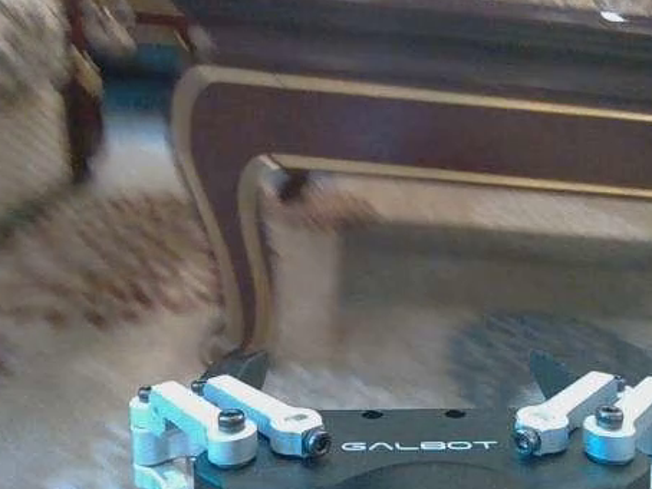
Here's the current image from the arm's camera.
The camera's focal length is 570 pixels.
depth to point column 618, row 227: 143.0 cm
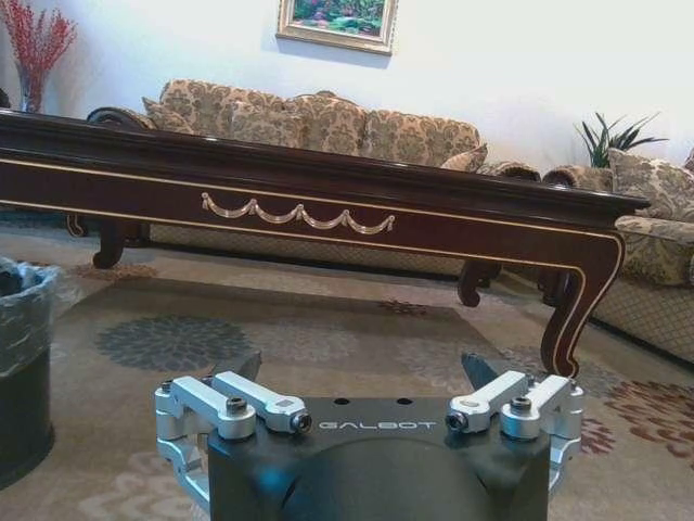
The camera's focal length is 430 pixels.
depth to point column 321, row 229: 101.7 cm
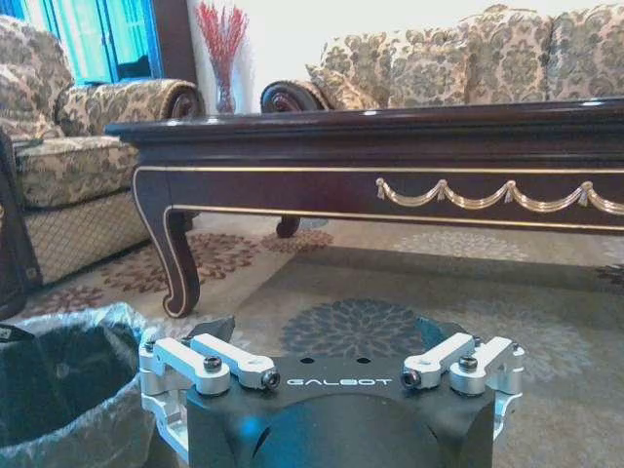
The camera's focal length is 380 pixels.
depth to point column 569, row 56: 193.5 cm
